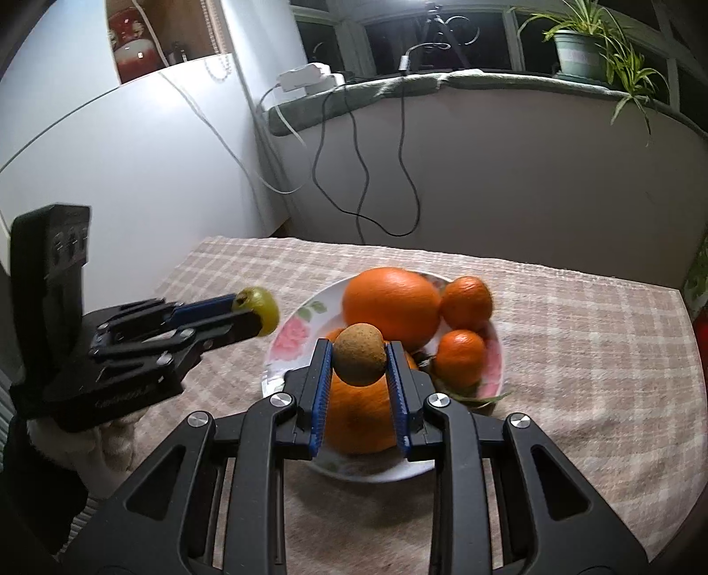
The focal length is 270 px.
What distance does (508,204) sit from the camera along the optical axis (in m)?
0.48

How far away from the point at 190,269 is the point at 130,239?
14.7 cm

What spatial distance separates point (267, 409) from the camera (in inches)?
2.80

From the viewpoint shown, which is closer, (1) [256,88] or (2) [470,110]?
(2) [470,110]

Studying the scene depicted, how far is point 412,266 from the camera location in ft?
0.98

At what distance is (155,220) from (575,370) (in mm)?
655

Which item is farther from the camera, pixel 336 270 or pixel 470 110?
pixel 470 110

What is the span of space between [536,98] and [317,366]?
52.6 cm

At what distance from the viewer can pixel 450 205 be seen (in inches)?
21.50

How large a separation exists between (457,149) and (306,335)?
0.44 metres

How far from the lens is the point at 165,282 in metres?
0.42

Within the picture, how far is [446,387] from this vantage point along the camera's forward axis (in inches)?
5.94

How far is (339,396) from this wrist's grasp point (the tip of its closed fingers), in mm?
27

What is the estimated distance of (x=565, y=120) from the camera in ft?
1.03

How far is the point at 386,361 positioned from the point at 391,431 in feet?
0.16

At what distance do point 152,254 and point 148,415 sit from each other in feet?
1.11

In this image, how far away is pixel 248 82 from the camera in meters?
0.52

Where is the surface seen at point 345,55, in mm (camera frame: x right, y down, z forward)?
(-46, -1019, 927)

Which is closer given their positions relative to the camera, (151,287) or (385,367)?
(385,367)

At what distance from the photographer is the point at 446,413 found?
0.225 ft

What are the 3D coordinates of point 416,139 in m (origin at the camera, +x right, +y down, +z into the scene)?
(0.117, -0.273, 0.473)

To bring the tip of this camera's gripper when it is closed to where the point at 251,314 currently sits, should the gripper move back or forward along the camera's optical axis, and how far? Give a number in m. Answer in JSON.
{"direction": "forward", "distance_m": 0.026}

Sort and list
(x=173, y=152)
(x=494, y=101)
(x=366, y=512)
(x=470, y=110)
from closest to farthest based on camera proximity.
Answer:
(x=366, y=512) < (x=494, y=101) < (x=470, y=110) < (x=173, y=152)

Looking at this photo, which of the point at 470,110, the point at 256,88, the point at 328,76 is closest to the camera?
the point at 470,110

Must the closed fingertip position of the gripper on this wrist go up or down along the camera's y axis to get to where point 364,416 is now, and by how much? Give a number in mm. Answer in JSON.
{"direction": "down", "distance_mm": 33}

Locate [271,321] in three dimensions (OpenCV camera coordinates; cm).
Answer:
(-5.5, 2.7, 17.0)

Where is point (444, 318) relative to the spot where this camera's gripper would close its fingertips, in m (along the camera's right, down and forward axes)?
(0.060, -0.010, 0.051)
